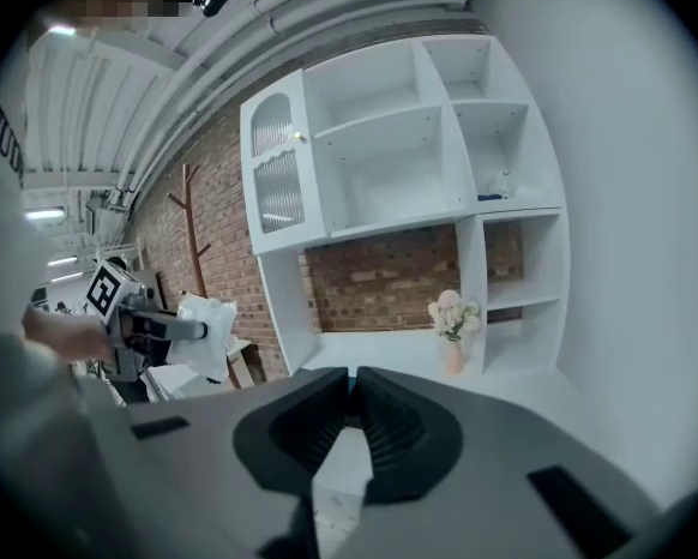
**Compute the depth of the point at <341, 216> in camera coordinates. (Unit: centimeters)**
63.2 cm

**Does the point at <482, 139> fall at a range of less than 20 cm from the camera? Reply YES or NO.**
NO

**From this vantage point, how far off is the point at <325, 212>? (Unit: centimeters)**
51.3 cm

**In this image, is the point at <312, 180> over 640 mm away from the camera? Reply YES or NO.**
NO

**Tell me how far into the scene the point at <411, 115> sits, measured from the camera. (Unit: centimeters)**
39.8 cm

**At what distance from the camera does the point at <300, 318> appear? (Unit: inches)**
31.6 in

